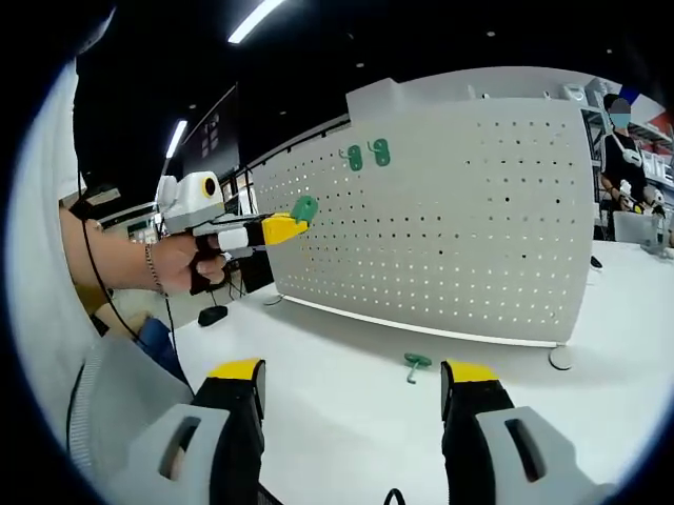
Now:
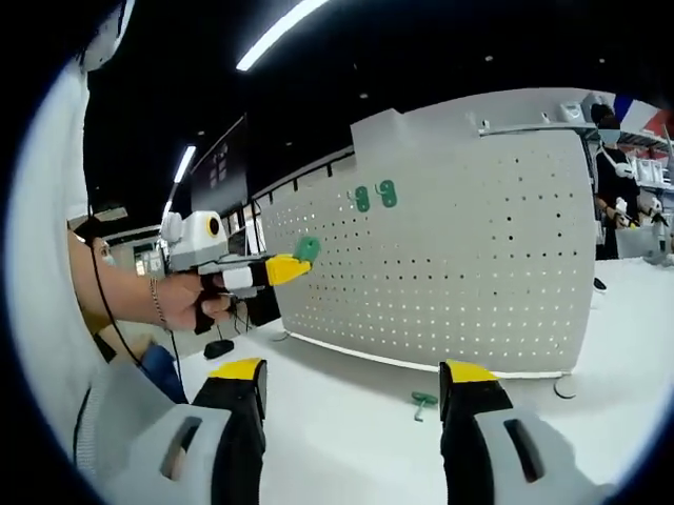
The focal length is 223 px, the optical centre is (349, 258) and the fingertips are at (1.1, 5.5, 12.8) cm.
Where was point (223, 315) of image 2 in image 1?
[218, 274]
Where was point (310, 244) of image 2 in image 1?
[308, 204]
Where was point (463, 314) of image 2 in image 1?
[458, 274]
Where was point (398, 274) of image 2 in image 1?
[391, 232]
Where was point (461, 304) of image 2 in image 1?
[456, 264]
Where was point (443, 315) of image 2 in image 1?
[437, 274]
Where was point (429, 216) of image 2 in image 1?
[423, 174]
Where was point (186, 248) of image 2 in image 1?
[181, 210]
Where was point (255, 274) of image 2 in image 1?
[251, 234]
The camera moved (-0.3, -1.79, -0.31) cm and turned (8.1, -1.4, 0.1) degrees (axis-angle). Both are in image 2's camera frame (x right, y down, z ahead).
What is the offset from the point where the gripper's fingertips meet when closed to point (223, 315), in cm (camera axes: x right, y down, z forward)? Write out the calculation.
Same point in image 1: (218, 274)
Lens distortion: too large to triangulate
Depth ≈ 26.0 cm
Right of the camera ≈ -16.9 cm
Down from the camera ≈ 7.6 cm
Offset = (right, down, depth) - fingertips = (-16.9, 7.6, 26.0) - (1.1, 5.5, 12.8) = (-18.0, 2.1, 13.2) cm
Between the fingers? no
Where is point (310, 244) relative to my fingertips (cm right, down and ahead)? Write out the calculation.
Same point in image 1: (308, 204)
Lens distortion: too large to triangulate
Depth ≈ 25.0 cm
Right of the camera = (x - centre x) × depth / focal length = (310 - 349) × 25.0 / 223 = -4.4 cm
Down from the camera = (y - centre y) × depth / focal length = (244 - 258) × 25.0 / 223 = -1.6 cm
Offset = (right, down, depth) - fingertips = (-4.4, -1.6, 25.0) - (1.1, 5.5, 12.8) = (-5.5, -7.1, 12.2) cm
Between the fingers? no
